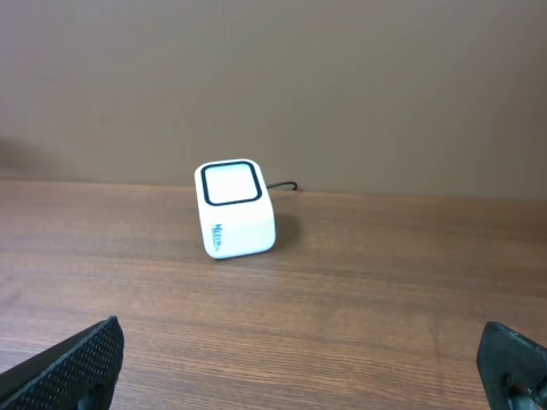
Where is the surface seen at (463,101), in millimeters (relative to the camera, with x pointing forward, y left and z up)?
(522, -280, 152)

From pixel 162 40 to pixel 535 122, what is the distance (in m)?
0.576

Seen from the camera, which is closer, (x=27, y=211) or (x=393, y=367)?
(x=393, y=367)

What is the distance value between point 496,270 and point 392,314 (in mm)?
153

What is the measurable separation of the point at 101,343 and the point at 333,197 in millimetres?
541

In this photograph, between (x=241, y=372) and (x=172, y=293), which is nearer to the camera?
(x=241, y=372)

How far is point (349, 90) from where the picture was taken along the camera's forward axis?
1.813 ft

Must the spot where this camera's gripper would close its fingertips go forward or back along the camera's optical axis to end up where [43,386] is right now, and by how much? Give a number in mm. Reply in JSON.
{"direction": "back", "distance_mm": 25}

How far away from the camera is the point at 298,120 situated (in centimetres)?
59.2

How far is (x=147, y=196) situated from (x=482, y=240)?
0.531 m

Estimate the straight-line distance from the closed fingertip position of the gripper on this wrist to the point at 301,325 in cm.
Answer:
27.5

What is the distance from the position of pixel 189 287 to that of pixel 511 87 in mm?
509

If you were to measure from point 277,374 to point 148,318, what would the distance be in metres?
0.150

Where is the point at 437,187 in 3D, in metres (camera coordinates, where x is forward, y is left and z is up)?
(0.590, -0.270, 0.029)

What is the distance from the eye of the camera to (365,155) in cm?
59.3

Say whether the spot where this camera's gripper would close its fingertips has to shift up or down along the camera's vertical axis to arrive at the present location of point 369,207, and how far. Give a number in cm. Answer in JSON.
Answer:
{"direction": "up", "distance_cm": 3.0}

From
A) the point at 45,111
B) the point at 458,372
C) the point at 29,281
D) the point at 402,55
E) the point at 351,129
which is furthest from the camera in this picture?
the point at 45,111

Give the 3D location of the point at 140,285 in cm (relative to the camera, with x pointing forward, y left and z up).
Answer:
(43.0, 14.9, -9.1)

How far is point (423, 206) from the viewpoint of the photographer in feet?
1.853

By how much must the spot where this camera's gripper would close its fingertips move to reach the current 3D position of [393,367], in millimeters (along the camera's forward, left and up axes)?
(210, -95, -103)

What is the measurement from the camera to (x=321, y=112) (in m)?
0.577

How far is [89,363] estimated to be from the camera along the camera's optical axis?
83 millimetres

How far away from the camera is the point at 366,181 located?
0.614 metres

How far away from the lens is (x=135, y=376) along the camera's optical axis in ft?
1.038

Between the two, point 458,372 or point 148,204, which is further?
point 148,204

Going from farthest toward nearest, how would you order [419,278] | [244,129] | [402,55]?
[244,129], [402,55], [419,278]

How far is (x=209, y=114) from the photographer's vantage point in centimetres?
62.3
